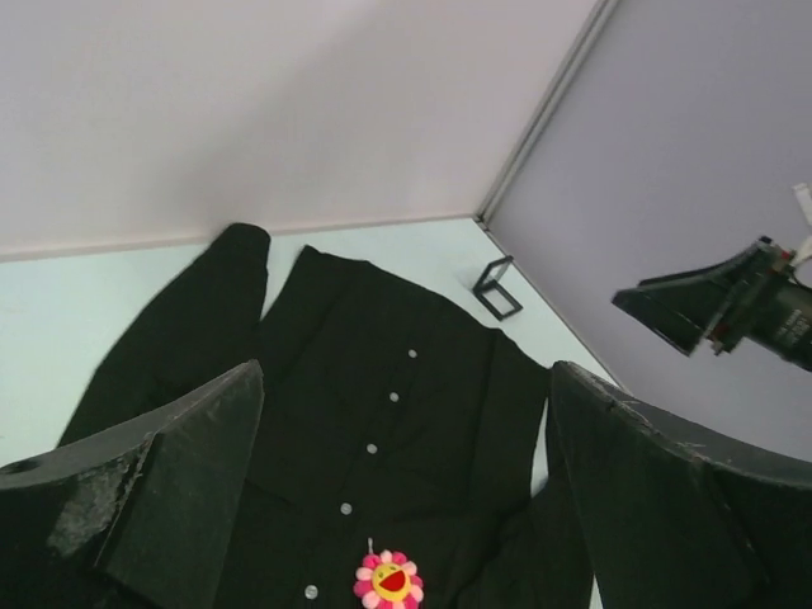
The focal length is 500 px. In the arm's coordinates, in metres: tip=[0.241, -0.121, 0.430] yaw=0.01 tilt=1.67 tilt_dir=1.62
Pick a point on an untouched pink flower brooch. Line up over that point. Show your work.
Untouched pink flower brooch: at (387, 584)
Going straight down, the gripper lands: below the image
Error right in the image: about 0.129 m
Error up in the image: about 0.066 m
Image right, in the arm's axes = (cos(yaw), sin(yaw)) = (cos(0.01), sin(0.01)) = (1.000, 0.010)
Image up, in the arm's axes = (-sin(yaw), cos(yaw)) = (-0.010, 1.000)
Move = error right * image right + error up * image up = 0.129 * (1.000, 0.010) + 0.066 * (-0.010, 1.000) = (0.128, 0.067) m
Target = tip + move = (0.241, -0.121) + (0.128, 0.067) = (0.369, -0.054) m
Length of the move = sqrt(0.128^2 + 0.067^2) = 0.144 m
Lined up already (within 0.02 m)? 0.144 >= 0.02, so no
